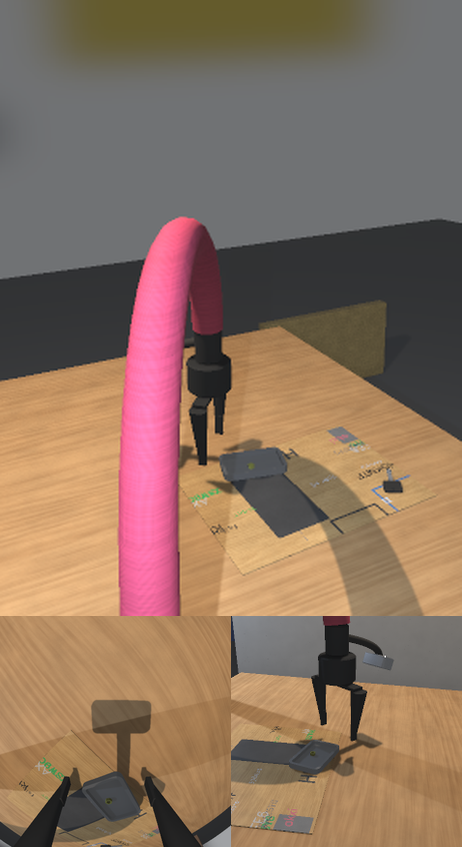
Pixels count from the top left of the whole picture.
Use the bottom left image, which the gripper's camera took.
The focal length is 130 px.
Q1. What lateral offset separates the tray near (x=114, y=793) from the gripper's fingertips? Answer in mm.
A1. right by 11mm

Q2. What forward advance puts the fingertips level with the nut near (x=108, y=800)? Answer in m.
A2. about 0.021m

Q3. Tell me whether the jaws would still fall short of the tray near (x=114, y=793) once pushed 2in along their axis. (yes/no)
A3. no

